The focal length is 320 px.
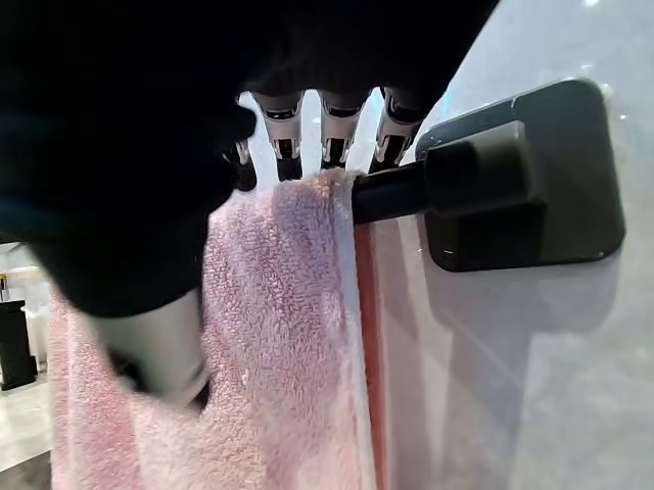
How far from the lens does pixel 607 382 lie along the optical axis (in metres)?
0.160

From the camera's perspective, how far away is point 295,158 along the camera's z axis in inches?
6.35

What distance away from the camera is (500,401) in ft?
0.629

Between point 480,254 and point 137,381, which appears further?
point 480,254

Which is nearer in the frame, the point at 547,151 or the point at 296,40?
the point at 296,40

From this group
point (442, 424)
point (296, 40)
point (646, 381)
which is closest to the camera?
point (296, 40)

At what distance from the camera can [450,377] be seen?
209 millimetres

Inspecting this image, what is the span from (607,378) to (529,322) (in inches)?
1.63

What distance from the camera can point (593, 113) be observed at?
0.156 metres

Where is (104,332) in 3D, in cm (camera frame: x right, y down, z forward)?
(-5.4, 1.9, 8.6)

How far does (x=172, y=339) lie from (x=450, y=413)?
19.3cm

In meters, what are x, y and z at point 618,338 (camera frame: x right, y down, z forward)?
(0.151, 0.039, 0.157)

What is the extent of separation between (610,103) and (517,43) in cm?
5.9

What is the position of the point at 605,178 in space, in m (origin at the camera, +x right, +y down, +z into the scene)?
(0.140, -0.039, 0.152)

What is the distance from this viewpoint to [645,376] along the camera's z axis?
15.1cm

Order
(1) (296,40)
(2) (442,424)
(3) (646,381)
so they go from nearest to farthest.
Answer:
(1) (296,40) < (3) (646,381) < (2) (442,424)

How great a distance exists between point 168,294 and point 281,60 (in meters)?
0.060

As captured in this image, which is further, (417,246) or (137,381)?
(417,246)

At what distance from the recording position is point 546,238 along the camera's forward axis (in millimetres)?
168

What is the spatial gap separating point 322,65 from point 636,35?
17.6cm

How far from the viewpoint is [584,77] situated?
160 millimetres

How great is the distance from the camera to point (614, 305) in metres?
0.158

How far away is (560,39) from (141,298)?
0.229m
